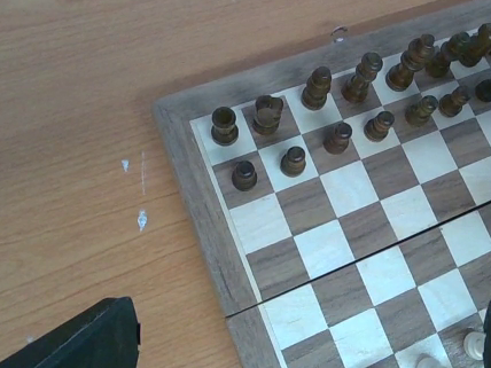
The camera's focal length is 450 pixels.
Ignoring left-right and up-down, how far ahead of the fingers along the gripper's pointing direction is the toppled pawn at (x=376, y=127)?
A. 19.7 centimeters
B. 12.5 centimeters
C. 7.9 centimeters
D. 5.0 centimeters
A.
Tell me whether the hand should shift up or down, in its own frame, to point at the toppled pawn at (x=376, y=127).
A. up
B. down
B.
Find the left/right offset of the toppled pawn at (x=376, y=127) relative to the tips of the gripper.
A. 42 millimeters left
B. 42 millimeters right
B.
